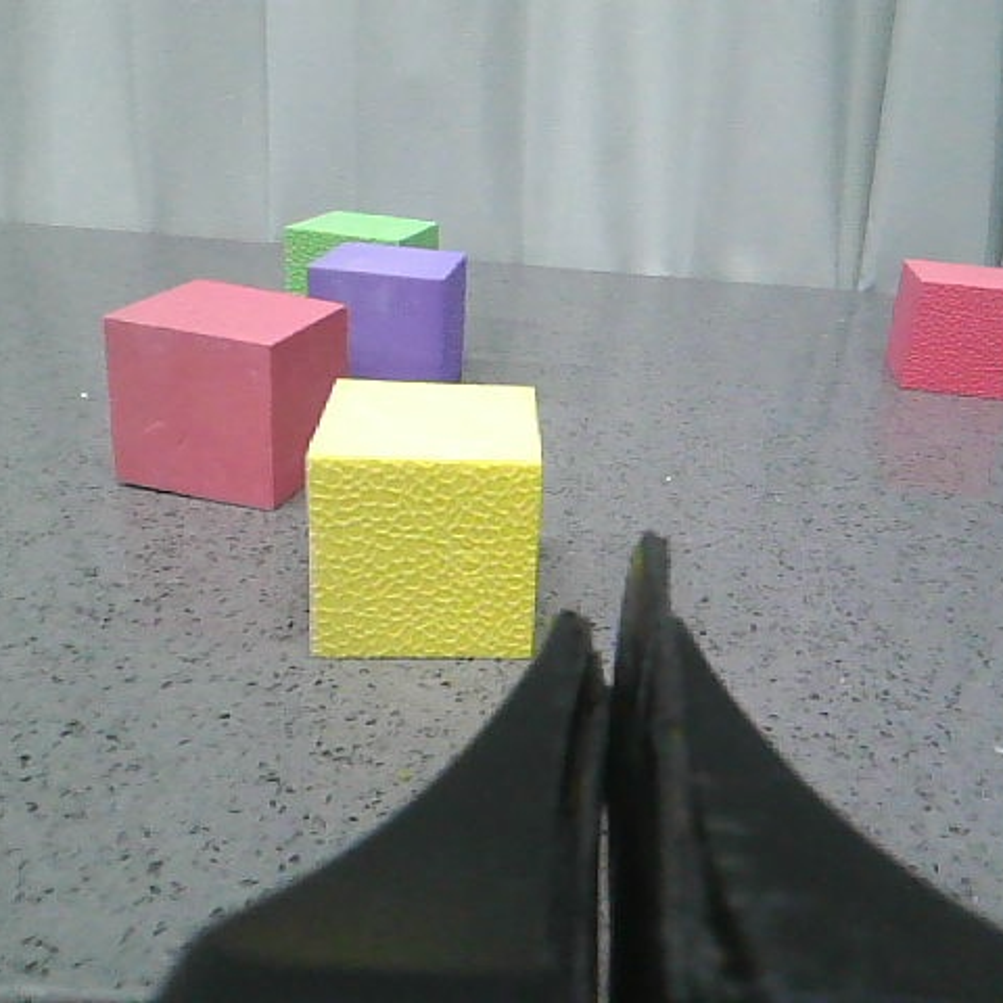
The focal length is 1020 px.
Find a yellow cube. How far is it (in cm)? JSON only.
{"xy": [425, 471], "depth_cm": 26.3}
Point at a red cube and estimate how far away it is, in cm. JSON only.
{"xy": [224, 370], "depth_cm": 34.1}
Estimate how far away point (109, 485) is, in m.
0.37
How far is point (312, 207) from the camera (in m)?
0.76
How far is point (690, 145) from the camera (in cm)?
75.1
